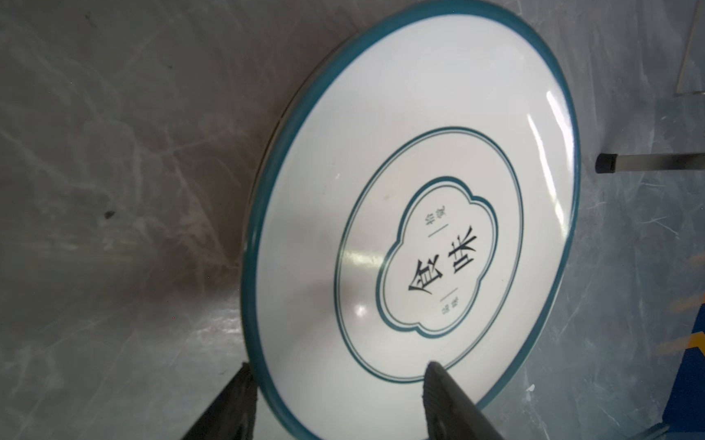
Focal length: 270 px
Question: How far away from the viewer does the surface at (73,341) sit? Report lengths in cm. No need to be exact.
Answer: 10 cm

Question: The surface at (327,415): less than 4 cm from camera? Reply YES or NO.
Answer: NO

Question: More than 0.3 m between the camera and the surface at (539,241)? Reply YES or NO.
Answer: NO

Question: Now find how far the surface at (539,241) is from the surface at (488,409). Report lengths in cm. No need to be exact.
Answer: 16 cm

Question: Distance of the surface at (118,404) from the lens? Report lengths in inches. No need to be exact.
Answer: 4 in

